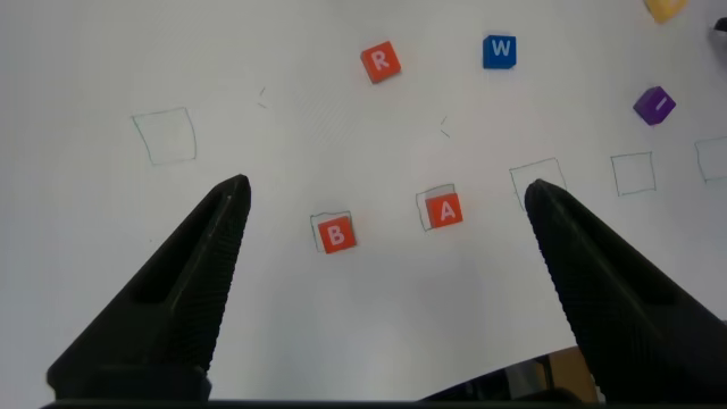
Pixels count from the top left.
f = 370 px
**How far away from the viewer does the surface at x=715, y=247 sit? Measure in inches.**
I'd say 16.8 in.

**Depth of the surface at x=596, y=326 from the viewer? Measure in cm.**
Close to 8.8 cm.

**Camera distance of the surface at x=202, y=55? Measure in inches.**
Its depth is about 13.8 in.

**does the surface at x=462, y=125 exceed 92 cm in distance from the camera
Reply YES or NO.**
NO

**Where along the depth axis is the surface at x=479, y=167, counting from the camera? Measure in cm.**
Looks like 38.8 cm.

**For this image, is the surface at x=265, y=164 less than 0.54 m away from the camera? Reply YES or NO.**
YES

